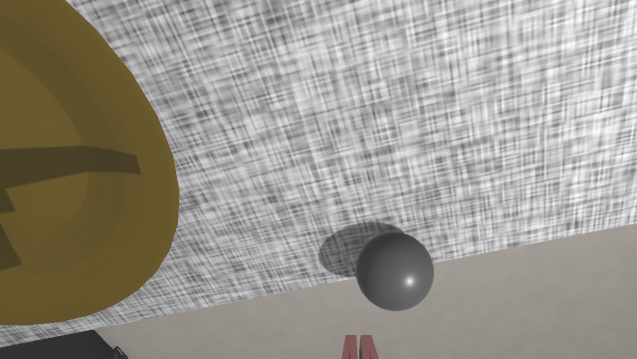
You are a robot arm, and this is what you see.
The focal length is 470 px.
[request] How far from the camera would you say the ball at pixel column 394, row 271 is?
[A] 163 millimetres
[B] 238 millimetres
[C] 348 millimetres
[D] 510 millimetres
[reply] [B] 238 millimetres
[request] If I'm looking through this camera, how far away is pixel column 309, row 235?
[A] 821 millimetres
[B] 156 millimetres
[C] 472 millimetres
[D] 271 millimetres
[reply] [D] 271 millimetres
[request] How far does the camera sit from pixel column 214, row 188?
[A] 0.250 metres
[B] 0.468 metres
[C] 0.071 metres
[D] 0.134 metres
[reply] [A] 0.250 metres
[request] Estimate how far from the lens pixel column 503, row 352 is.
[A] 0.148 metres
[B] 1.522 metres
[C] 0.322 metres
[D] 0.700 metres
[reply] [B] 1.522 metres
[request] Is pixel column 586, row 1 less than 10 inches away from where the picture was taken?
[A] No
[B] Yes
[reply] [B] Yes
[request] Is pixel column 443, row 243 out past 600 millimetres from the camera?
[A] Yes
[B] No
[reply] [B] No
